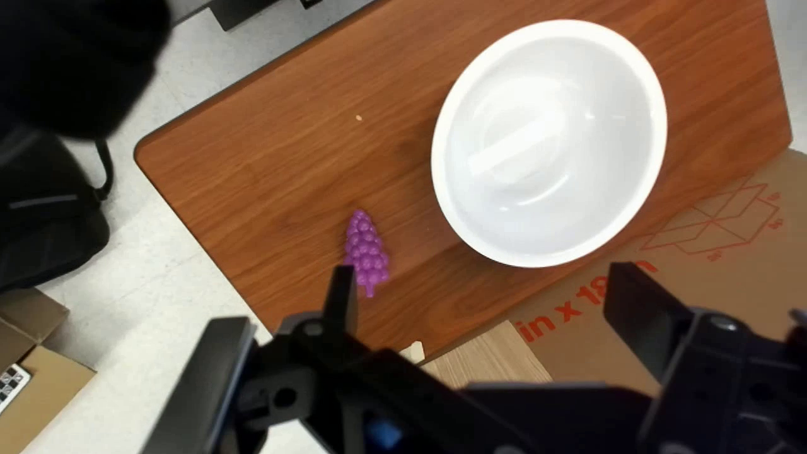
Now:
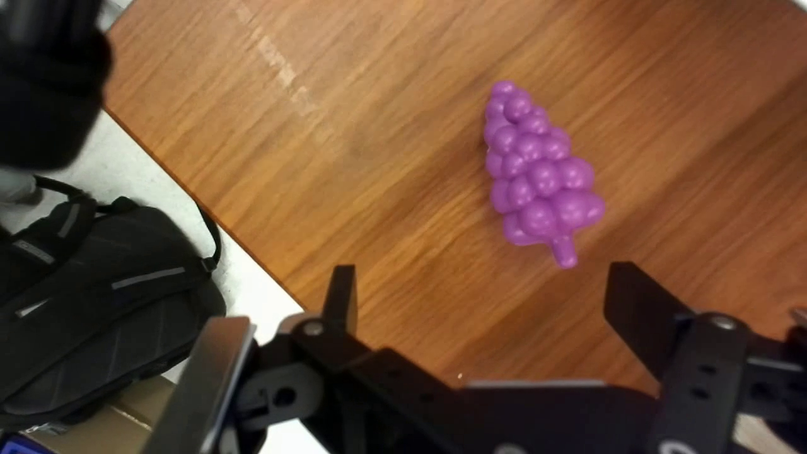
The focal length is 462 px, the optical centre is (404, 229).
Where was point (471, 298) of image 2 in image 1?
hidden
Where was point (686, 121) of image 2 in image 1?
[434, 240]
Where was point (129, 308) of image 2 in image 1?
[24, 226]
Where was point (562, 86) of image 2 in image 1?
[385, 215]
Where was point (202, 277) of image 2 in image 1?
[92, 206]
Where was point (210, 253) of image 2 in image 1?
[101, 183]
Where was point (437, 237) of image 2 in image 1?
[315, 270]
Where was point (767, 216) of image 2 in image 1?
[458, 284]
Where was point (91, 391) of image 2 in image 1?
out of view
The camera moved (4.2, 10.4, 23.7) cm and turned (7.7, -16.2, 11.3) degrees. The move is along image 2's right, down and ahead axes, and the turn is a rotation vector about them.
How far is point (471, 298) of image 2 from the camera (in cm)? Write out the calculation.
Same point in image 1: hidden, so can't triangulate
Depth by eye ≈ 23.1 cm
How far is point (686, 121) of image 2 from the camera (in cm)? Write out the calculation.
Same point in image 1: (434, 240)
Lens distortion: small
Corrected for the turn = (434, 240) rotated by (-7.7, 16.2, -11.3) degrees = (580, 285)
Parallax in y = 285 − 121 = 164 px
Pixels from centre = 285 − 229 = 56 px
Depth = (focal length × move down − pixels from centre × move ahead) ÷ parallax = (462 × 10.4 − 56 × 23.7) ÷ 164 = (4804.8 − 1327.2) ÷ 164 = 3477.6 ÷ 164 = 21.2 cm
